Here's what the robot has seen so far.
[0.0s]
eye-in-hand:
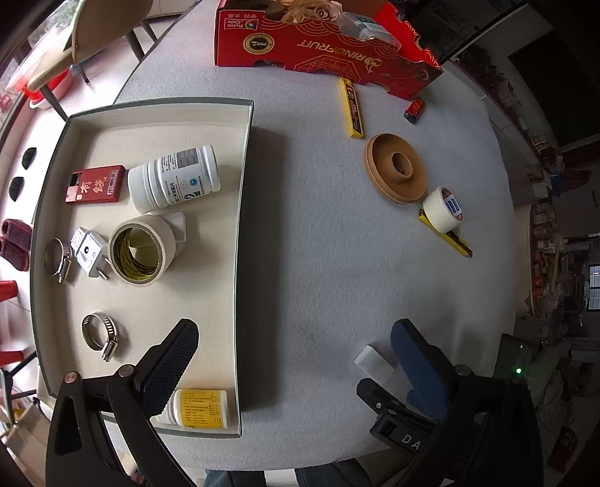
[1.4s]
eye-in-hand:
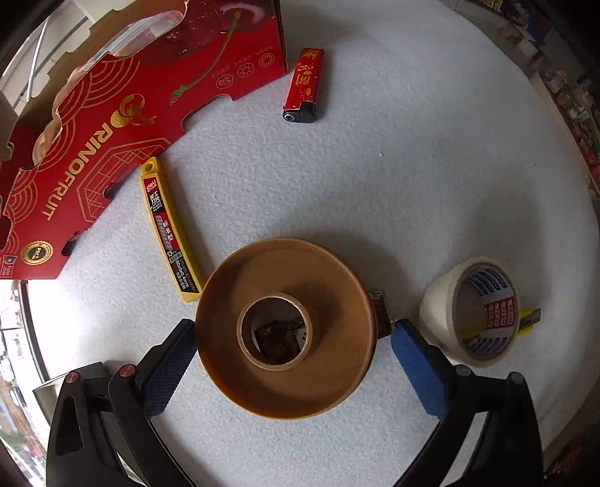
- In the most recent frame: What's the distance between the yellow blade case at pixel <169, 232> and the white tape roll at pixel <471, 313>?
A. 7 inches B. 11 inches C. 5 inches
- A.
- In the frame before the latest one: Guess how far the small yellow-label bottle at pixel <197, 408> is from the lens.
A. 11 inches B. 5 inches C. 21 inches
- B.
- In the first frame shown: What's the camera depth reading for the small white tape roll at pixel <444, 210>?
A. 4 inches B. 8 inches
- B.
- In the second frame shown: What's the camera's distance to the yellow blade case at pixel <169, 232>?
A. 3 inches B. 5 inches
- B.
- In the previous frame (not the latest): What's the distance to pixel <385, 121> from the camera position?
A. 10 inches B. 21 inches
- A.
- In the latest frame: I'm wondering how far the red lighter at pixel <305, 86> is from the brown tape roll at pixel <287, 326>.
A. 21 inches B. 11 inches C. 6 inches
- C.
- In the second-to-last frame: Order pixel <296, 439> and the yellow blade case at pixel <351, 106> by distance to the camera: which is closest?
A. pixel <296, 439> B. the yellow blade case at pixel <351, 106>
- A.
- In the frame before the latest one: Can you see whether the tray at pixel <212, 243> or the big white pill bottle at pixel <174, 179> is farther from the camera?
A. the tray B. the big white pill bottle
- A.
